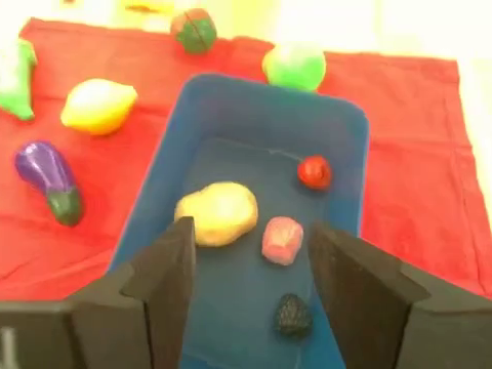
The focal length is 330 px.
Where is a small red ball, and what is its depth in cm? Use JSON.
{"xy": [315, 171], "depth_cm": 25.1}
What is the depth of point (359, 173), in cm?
20.6
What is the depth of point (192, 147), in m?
0.268
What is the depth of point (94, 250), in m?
0.243
